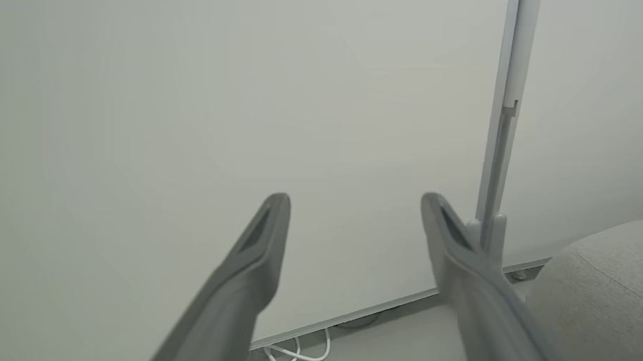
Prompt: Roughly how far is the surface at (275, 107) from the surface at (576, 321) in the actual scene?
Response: 514 mm

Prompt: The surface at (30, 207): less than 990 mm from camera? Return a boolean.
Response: true

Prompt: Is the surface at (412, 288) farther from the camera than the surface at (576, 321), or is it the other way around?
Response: the surface at (412, 288)

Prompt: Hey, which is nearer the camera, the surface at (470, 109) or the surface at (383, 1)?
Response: the surface at (383, 1)

